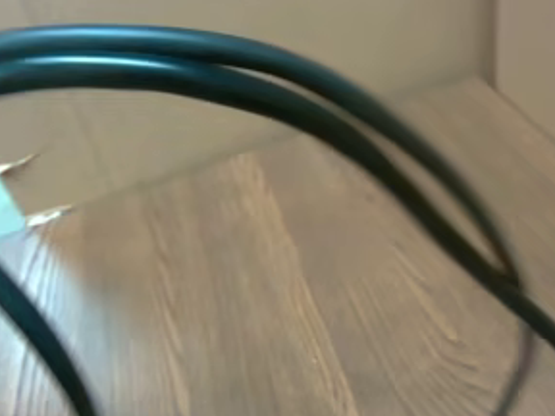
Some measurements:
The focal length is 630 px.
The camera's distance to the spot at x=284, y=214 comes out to eighty-five centimetres.
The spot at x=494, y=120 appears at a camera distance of ninety-one centimetres.
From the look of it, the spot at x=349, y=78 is ninety-nine centimetres from the camera.
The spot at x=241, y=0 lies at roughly eighty-eight centimetres from the camera.
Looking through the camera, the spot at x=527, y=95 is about eighty-nine centimetres away.
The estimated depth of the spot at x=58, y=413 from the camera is sixty-seven centimetres.
